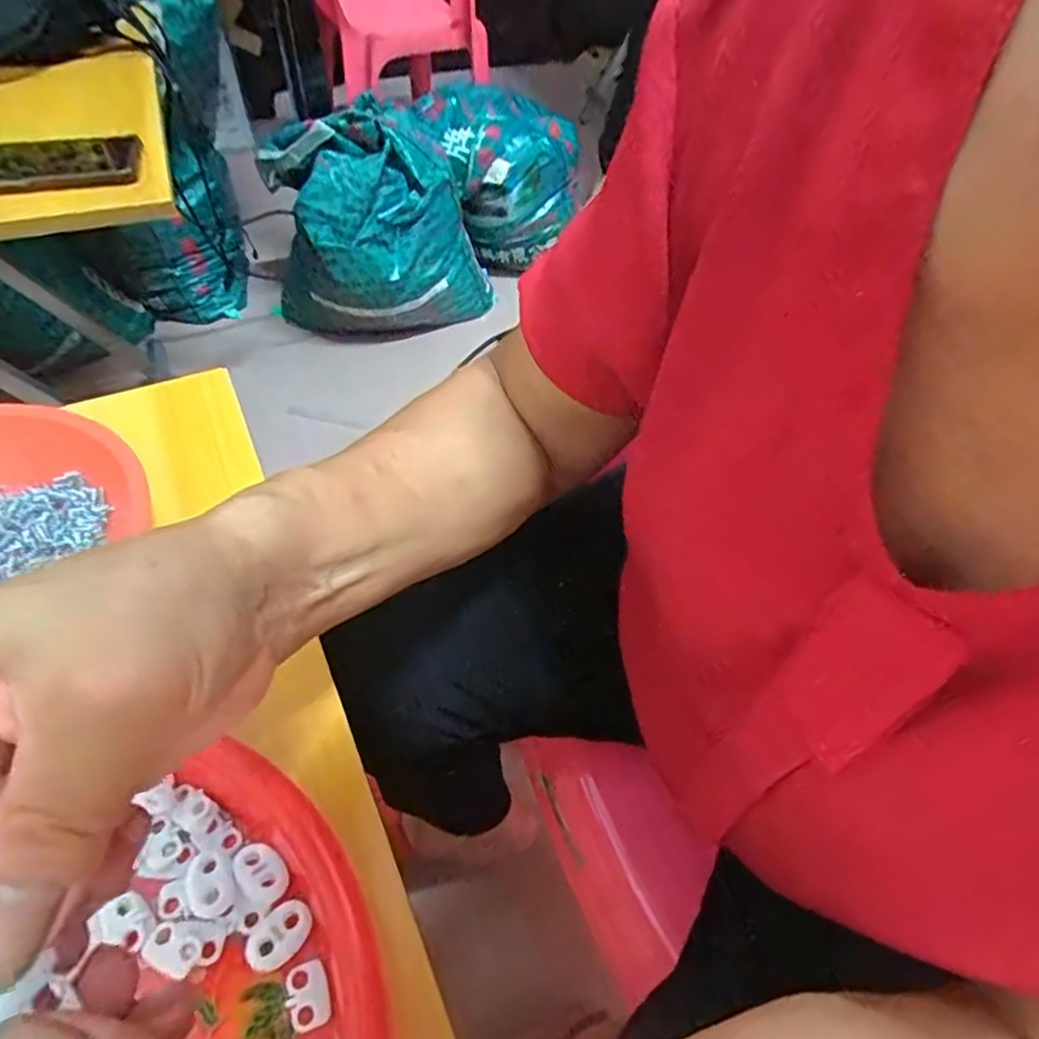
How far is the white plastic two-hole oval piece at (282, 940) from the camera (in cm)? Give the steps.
Edge pixels: (247, 963), (310, 910)
Real size ≈ 2.8 cm
Apparent size = sqrt((310 - 247)^2 + (963 - 910)^2) = 82 px
Focal length ≈ 670 px
Distance from the camera = focal length * real size / apparent size = 670 * 2.8 / 82 = 22.9 cm
